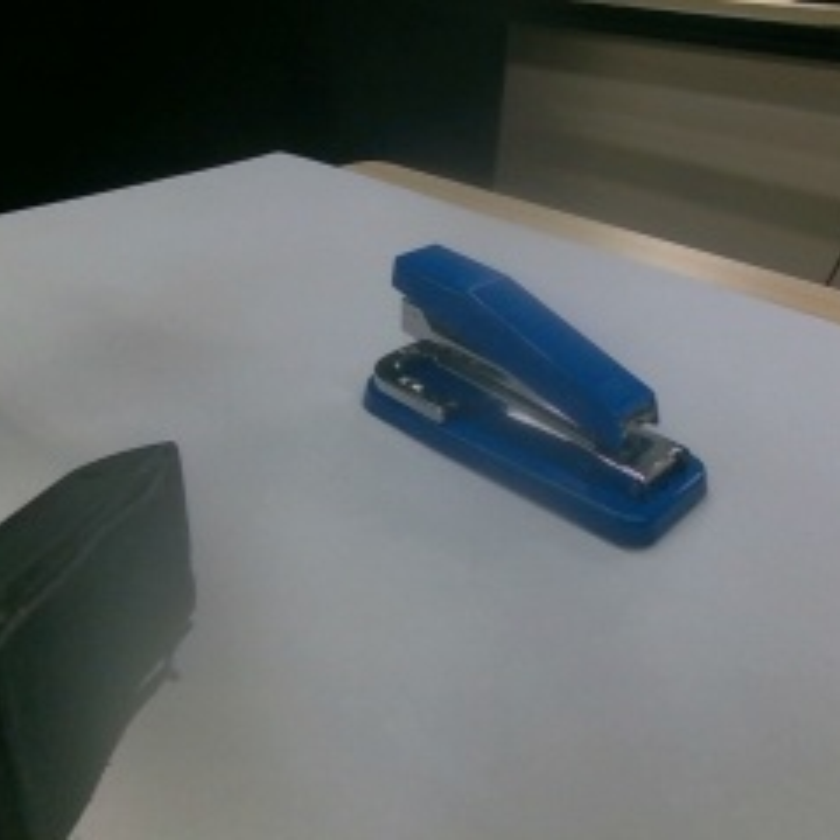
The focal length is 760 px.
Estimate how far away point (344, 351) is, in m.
0.346
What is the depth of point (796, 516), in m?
0.257
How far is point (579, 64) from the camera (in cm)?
153.7
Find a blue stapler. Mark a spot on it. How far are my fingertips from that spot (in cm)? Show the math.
Where the fingertips would meet: pixel (538, 463), depth ≈ 11.2 cm
Blue stapler: pixel (502, 390), depth ≈ 27.5 cm
Forward = object depth - fingertip depth = 27.5 - 11.2 = 16.3 cm
Right of the fingertips ≈ 0.0 cm
Down from the fingertips ≈ -1.7 cm
Distance = √(forward² + right² + down²) = √(16.3² + 0.0² + (-1.7)²) = 16.4 cm
